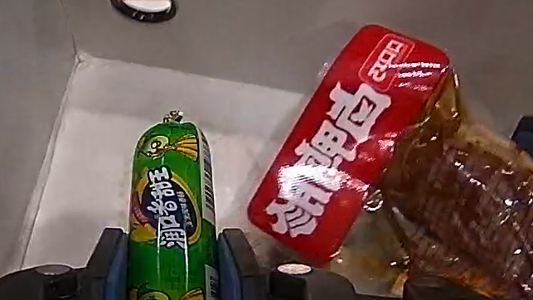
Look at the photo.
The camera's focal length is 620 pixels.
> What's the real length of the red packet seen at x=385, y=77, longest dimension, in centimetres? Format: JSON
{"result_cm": 6.4}
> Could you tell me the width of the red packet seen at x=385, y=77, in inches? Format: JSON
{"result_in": 1.1}
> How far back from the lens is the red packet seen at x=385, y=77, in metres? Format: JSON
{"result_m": 0.155}
